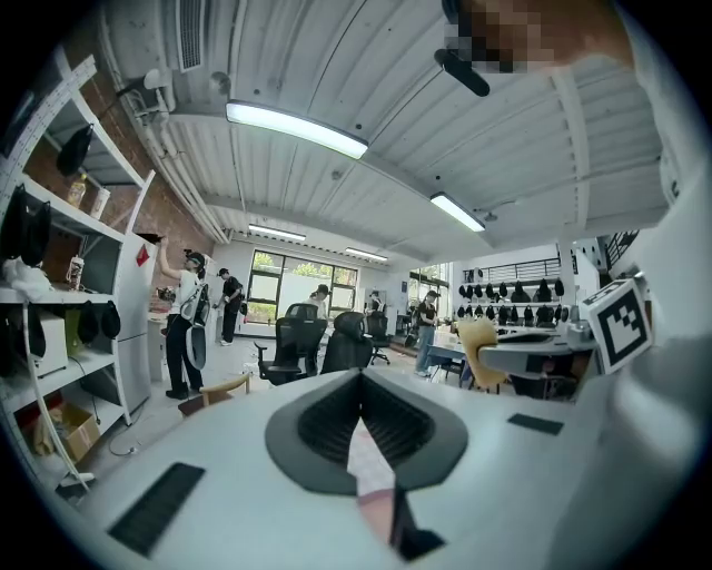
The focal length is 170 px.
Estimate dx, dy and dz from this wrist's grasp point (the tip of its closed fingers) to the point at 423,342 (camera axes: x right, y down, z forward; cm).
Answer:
(126.6, 100.7, 283.9)

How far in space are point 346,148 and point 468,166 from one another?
1470 mm

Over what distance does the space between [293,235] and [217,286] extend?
8.100 ft

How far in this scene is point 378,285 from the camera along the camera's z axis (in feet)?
15.71

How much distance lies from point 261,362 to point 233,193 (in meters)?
2.90

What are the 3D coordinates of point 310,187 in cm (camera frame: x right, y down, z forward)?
(-69.6, -153.5, 233.5)

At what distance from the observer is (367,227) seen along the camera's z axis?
3.50m

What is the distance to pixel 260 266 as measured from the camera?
4358 mm

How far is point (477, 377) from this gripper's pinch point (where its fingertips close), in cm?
15.7

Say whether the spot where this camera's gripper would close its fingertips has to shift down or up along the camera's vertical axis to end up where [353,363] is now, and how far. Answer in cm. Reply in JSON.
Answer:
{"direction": "down", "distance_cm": 40.1}

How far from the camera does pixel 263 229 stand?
120.44 inches

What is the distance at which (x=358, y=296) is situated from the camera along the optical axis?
4654 millimetres

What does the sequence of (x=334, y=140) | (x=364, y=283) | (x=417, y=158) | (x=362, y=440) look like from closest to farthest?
(x=362, y=440) < (x=334, y=140) < (x=417, y=158) < (x=364, y=283)

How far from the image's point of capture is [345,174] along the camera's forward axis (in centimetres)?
201.4

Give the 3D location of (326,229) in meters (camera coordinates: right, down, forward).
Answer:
(-0.613, -1.184, 3.377)

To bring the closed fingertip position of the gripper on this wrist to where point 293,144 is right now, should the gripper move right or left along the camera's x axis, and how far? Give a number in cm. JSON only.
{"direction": "left", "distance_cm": 73.1}

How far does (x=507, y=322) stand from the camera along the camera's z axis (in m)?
2.25

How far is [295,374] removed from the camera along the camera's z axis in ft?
3.97

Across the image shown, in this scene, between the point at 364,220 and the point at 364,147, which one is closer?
the point at 364,147

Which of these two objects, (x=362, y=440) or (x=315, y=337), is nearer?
(x=362, y=440)

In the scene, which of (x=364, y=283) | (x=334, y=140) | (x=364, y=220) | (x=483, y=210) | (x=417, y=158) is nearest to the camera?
(x=334, y=140)

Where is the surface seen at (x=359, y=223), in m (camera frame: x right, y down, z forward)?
(0.085, -1.310, 3.343)

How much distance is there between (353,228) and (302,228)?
4.077ft

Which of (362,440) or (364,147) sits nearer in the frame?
(362,440)

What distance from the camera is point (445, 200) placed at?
67.45 inches

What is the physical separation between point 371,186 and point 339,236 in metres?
1.54

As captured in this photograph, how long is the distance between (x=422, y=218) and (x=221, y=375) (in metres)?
4.13
